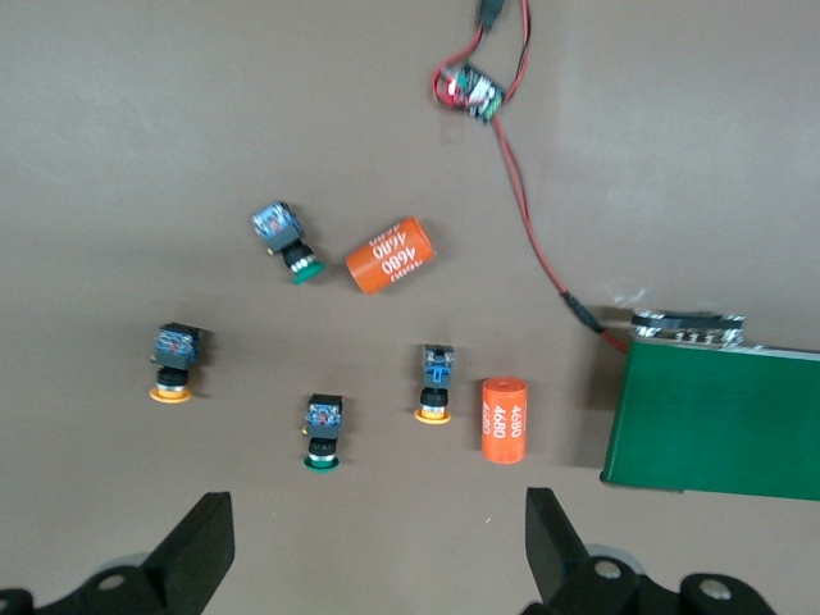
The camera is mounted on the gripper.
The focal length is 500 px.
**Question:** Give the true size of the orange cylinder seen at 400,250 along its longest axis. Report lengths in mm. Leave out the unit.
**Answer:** 79

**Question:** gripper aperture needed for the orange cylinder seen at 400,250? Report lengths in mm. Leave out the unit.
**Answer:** 44

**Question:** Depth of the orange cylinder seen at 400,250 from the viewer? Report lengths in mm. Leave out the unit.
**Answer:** 468

